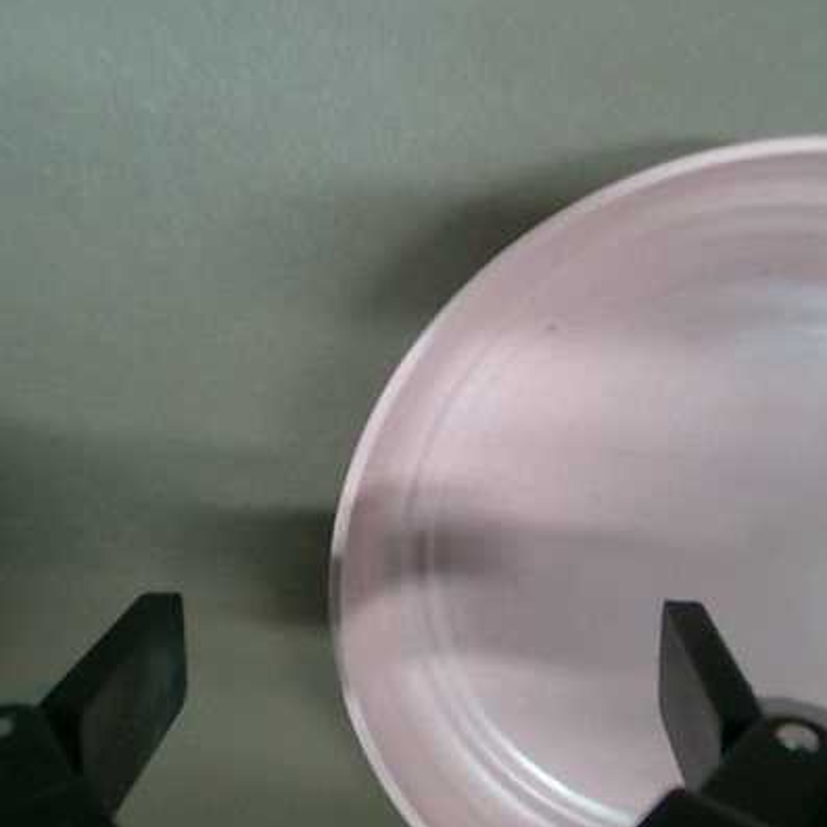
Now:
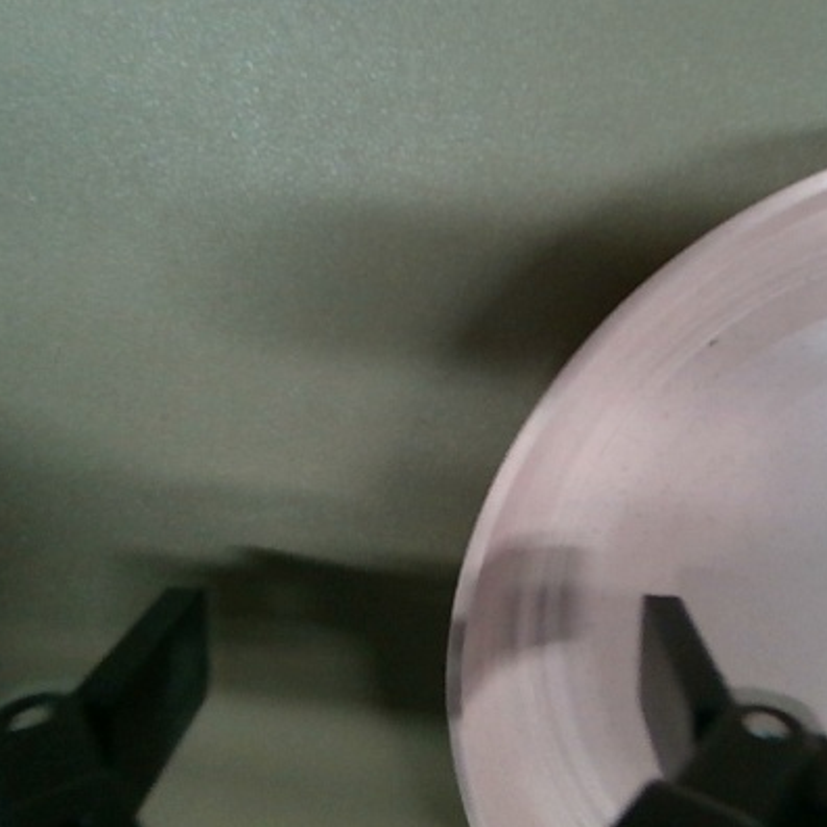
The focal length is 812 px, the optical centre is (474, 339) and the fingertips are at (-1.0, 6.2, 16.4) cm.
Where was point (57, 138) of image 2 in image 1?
[17, 151]
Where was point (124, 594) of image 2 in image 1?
[76, 553]
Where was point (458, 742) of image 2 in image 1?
[345, 661]
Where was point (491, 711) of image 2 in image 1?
[376, 637]
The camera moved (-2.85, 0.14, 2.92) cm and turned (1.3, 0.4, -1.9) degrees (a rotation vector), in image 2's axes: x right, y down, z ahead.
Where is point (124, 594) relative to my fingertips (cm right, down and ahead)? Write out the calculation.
Same point in image 1: (76, 553)
Lens distortion: small
Corrected for the turn = (76, 553) rotated by (-1.3, -0.4, 1.9) degrees = (59, 560)
Disparity in x = 59 - 124 = -65 px
Pixels from centre = 59 - 474 = -415 px
Depth = (focal length · move right - pixels from centre · move ahead) / disparity = (812 · (-2.85) - (-415) · 2.92) / (-65) = (-2314.2 - (-1211.8)) / (-65) = -1102.4 / (-65) = 17.0 cm
Right of the camera = (x - centre x) · depth / focal length = (124 - 474) · 17.0 / 812 = -7.3 cm
Down from the camera = (y - centre y) · depth / focal length = (594 - 339) · 17.0 / 812 = 5.3 cm
Offset = (right, down, depth) - fingertips = (-7.3, 5.3, 17.0) - (-1.0, 6.2, 16.4) = (-6.3, -0.9, 0.6) cm
Between the fingers? no
